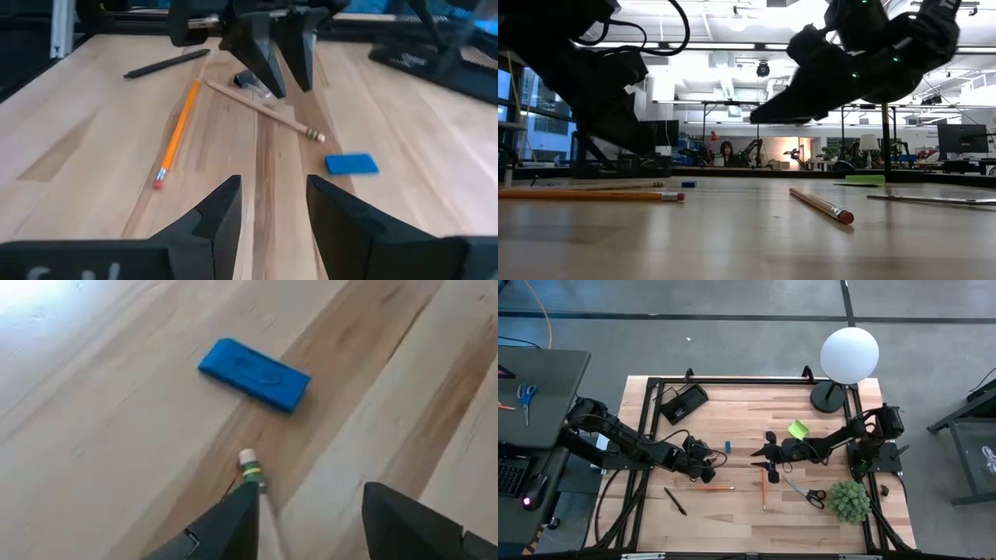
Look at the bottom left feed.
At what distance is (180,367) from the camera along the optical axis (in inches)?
7.53

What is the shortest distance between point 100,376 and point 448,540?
0.168m

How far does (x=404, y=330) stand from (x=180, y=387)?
12.1 cm

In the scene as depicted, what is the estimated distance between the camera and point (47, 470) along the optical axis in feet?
0.551

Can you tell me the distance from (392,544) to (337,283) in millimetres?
171

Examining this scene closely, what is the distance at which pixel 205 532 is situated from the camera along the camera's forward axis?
0.074 metres

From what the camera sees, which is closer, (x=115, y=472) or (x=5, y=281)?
(x=115, y=472)

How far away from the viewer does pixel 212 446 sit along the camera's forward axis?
0.172m

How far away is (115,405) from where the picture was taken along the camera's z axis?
18.2 centimetres

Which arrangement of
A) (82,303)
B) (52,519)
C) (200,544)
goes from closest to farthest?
(200,544), (52,519), (82,303)

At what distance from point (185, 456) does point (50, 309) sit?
0.110 meters

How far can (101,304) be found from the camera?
0.686ft

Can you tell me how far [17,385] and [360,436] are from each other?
16.0cm

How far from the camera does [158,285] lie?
21.5 centimetres

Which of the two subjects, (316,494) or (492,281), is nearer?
(316,494)

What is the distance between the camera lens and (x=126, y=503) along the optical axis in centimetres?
16.1

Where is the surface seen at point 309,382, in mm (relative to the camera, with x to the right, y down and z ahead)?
(30, -18, 187)

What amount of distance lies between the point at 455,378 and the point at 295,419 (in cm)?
8.7

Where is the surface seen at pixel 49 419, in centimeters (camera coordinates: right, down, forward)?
(-8.9, 0.0, 17.9)

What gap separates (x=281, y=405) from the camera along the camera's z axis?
17.6 centimetres

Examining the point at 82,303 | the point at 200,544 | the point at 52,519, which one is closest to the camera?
the point at 200,544

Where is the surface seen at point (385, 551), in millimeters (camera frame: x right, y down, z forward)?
(32, 30, 85)

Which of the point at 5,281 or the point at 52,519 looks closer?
the point at 52,519
